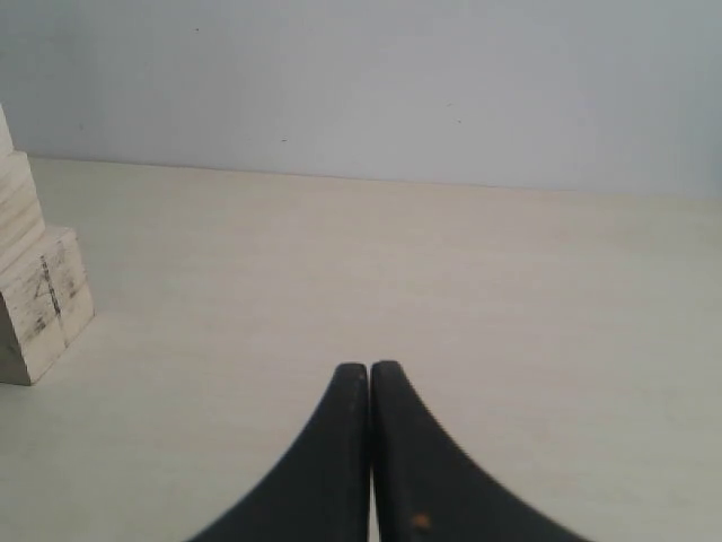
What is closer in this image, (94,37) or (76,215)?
(76,215)

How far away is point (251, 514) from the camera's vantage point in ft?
0.220

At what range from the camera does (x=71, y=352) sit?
0.403 m

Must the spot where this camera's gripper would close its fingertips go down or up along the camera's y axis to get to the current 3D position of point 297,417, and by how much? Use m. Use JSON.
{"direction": "down", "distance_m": 0.075}

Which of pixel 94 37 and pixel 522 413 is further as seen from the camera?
pixel 94 37

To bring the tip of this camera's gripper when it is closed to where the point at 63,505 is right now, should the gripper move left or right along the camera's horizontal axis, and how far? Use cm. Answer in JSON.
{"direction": "left", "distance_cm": 16.1}

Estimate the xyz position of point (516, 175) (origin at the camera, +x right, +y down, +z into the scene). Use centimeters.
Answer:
(19.6, -9.3, 69.6)

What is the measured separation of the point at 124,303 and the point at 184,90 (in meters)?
0.304

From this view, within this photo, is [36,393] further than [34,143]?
No

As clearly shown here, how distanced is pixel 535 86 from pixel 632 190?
7.50 inches

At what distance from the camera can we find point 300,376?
15.59 inches

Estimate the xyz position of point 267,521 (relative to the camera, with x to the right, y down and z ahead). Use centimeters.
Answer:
(-1.1, 3.1, 6.5)

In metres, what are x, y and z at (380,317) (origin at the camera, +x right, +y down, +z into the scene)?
(0.018, 0.056, 0.459)

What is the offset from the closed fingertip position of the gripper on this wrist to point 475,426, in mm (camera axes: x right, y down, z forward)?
(75, 82, 247)

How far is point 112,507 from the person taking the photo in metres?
0.303

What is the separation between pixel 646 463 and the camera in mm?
352

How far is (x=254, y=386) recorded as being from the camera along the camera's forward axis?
38.5 cm

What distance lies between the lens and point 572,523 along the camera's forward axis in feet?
1.027

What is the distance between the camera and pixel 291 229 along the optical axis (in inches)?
22.78

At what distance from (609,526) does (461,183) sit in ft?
1.502

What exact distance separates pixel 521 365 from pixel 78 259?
1.096 ft

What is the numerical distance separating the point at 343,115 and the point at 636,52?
331mm

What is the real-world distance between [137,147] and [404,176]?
1.097 ft

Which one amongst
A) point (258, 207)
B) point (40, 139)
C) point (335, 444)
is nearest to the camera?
point (335, 444)

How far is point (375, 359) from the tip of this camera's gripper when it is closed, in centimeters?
30.0

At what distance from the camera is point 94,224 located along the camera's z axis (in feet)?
1.846

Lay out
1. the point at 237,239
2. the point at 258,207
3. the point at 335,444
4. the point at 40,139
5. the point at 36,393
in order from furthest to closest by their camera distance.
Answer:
the point at 40,139 > the point at 258,207 > the point at 237,239 > the point at 36,393 > the point at 335,444
